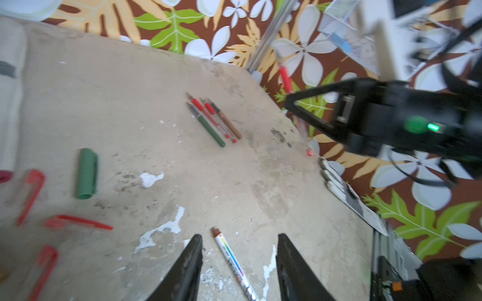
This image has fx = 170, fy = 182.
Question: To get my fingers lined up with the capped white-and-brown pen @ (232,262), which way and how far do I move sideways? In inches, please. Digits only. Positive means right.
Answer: -0.4

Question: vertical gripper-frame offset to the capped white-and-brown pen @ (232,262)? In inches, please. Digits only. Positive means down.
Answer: +5.3

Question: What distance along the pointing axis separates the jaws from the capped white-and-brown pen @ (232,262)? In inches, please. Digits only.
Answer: 2.8

